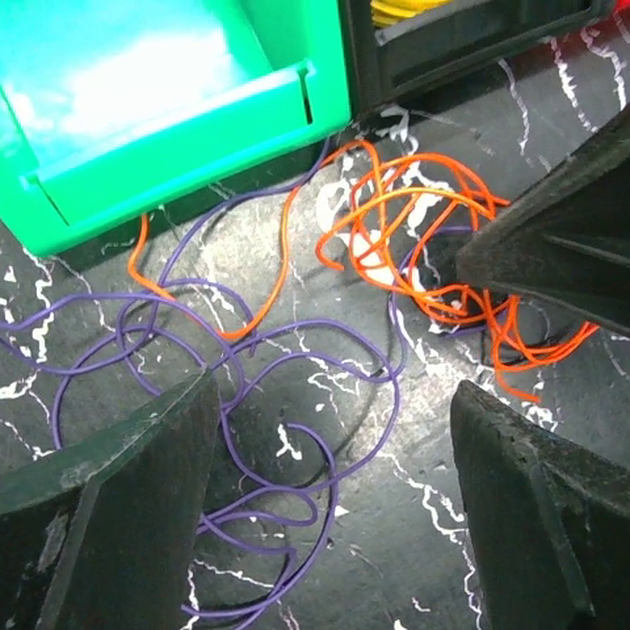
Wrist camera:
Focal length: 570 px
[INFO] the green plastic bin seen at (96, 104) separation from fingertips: 15.1 cm.
